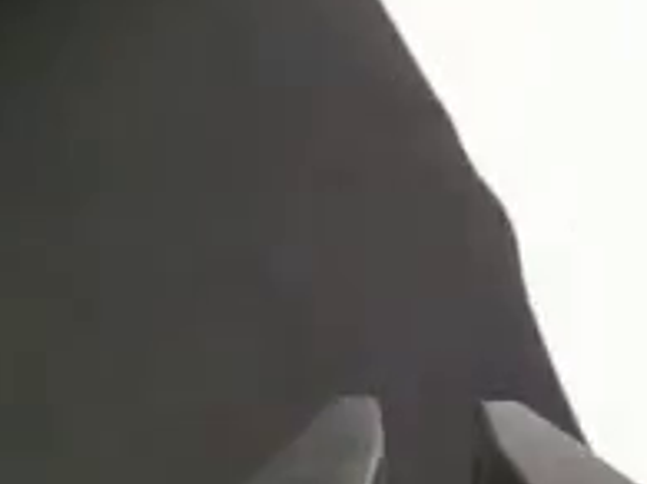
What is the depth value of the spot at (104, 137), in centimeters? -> The camera is 22.0 centimeters from the spot at (104, 137).
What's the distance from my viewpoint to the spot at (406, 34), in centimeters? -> It's about 24.1 centimeters away.
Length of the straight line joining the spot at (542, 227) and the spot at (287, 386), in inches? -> Straight line: 2.4 inches.
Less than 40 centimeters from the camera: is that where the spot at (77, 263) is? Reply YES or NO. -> YES.
